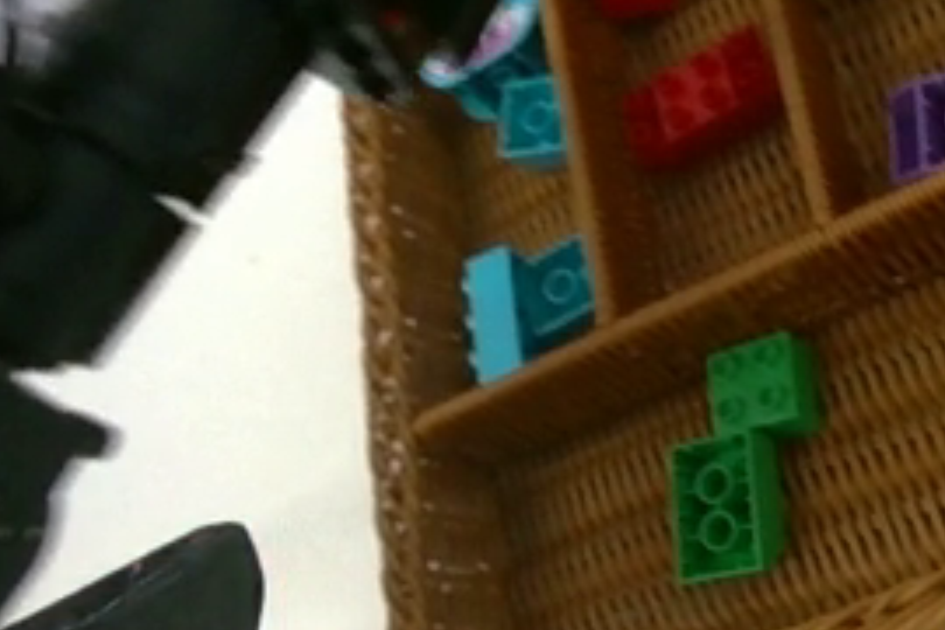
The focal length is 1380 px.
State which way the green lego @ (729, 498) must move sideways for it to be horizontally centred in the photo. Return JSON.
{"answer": "left"}
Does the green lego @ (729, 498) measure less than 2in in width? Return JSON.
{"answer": true}
